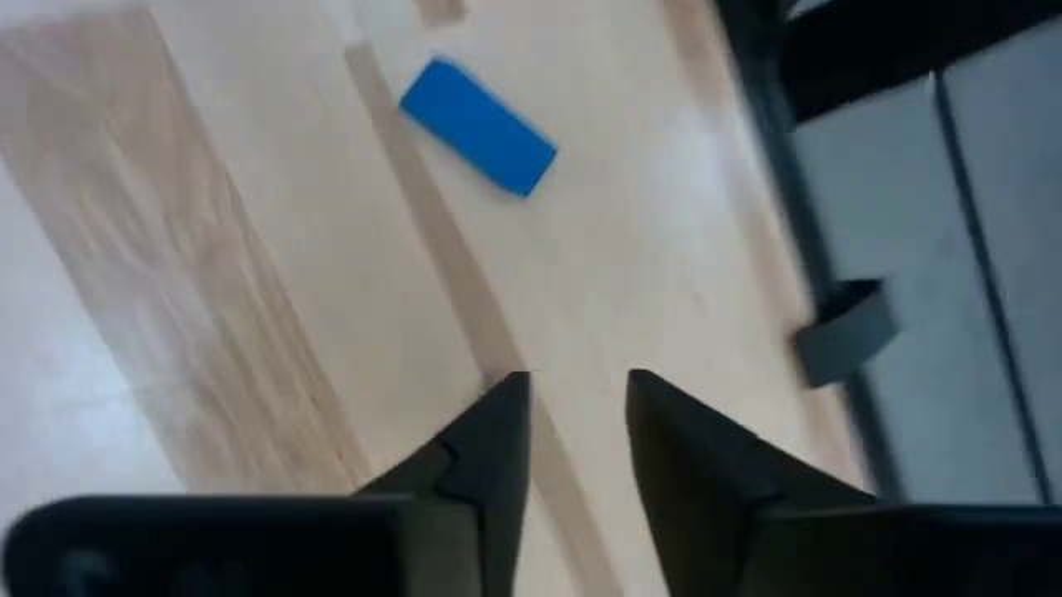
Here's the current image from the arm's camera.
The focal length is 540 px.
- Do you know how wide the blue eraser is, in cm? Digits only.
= 2.3
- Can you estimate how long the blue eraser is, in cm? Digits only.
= 5.1
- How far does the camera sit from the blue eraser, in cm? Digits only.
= 17.4
